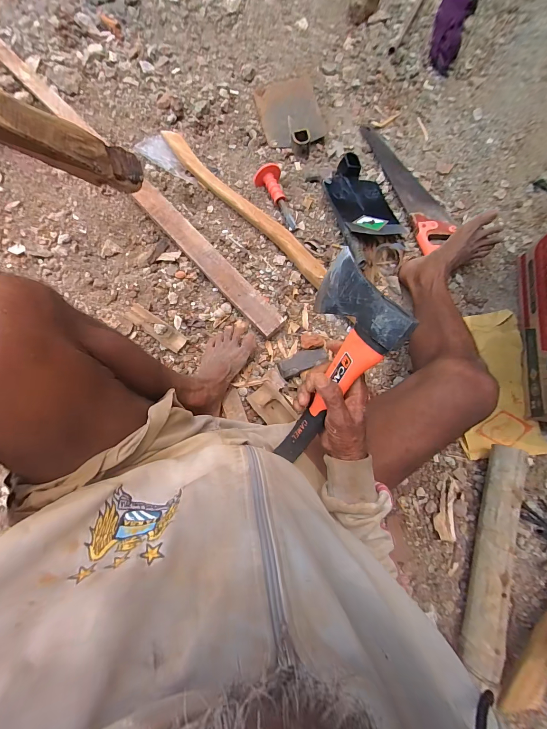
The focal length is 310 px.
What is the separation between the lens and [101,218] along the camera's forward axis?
0.80 meters

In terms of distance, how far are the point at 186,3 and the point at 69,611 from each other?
5.238 feet

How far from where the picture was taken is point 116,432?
35.1 cm

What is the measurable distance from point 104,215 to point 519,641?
1359 mm

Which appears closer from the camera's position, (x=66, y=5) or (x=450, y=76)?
(x=450, y=76)

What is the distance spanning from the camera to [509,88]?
875 millimetres

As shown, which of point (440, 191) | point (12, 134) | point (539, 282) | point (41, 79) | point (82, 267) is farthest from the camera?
point (41, 79)

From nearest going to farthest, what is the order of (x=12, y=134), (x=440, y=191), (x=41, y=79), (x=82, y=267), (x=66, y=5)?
(x=12, y=134), (x=82, y=267), (x=440, y=191), (x=41, y=79), (x=66, y=5)

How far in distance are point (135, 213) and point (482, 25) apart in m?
1.17

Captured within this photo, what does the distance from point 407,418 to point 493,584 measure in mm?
421

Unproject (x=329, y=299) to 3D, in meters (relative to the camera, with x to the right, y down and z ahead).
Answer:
(0.072, -0.082, 0.394)

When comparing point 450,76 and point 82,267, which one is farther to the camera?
point 450,76

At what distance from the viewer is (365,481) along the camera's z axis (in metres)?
0.40

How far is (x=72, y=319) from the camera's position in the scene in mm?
304

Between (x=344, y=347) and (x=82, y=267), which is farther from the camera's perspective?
(x=82, y=267)

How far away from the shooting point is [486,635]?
569mm

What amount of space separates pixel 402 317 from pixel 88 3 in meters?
1.53

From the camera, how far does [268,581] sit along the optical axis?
0.19 meters

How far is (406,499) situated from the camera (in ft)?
2.22

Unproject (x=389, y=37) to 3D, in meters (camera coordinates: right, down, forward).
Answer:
(0.353, -0.996, 0.943)

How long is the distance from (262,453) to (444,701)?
0.21m

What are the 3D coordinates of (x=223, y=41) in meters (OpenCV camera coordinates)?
(-0.163, -1.055, 1.011)

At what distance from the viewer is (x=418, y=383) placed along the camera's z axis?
457 mm
